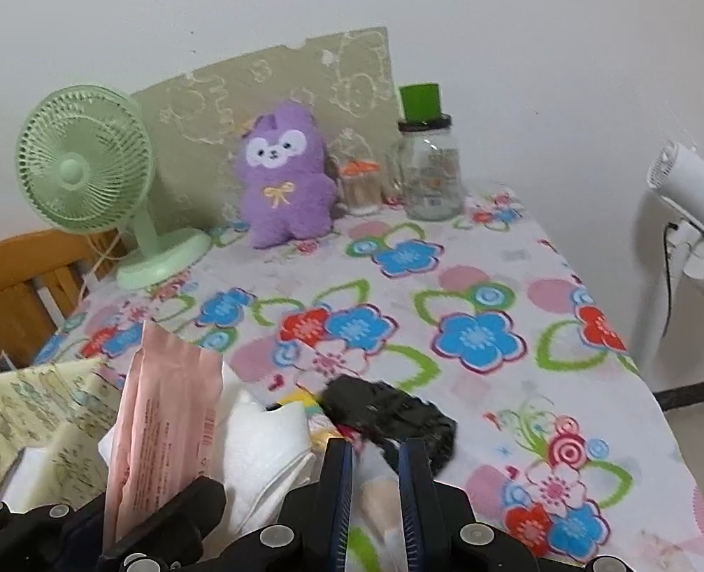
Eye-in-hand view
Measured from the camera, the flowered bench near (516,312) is 377 millimeters away.
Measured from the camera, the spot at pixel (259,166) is 595 millimeters away.
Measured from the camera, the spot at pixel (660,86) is 568 millimeters away.
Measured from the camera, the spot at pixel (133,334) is 486 millimeters away.
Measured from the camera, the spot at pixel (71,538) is 87 millimeters away.
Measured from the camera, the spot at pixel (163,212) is 744 millimeters away.
